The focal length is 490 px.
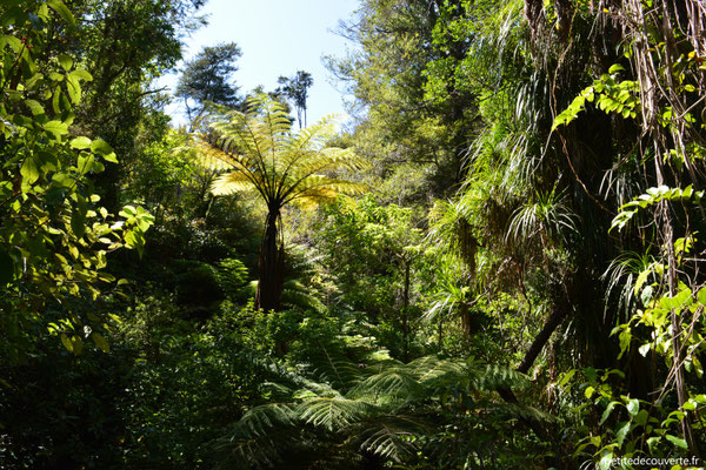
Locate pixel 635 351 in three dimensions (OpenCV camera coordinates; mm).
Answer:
(1670, 691, 2887)

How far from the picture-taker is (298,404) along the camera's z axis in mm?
2961

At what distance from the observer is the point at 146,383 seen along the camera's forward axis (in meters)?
2.97

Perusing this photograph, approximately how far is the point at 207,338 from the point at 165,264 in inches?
286

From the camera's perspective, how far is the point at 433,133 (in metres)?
10.7

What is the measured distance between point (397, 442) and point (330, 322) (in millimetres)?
1956

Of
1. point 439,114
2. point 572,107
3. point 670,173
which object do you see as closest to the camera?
point 572,107

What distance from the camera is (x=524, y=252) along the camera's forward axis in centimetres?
322

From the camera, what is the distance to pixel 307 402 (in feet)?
9.36

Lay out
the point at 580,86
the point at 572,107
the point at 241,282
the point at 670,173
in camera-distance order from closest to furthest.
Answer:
the point at 572,107 < the point at 670,173 < the point at 580,86 < the point at 241,282

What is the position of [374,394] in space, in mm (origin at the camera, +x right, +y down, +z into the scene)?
(143, 1050, 3223)

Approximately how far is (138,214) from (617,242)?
9.03 feet

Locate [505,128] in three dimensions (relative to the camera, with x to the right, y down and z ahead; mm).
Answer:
(1096, -766, 3520)

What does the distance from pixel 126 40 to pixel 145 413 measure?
751 centimetres

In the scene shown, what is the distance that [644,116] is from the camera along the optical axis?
4.61 feet

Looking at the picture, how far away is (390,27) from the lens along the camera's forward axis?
472 inches

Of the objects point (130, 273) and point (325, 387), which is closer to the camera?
point (325, 387)

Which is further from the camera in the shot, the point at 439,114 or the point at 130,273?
the point at 439,114

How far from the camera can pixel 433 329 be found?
18.1 ft

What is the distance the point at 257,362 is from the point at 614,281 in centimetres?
229

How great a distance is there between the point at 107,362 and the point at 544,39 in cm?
335

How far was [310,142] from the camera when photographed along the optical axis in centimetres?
681

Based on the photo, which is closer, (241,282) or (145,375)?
(145,375)
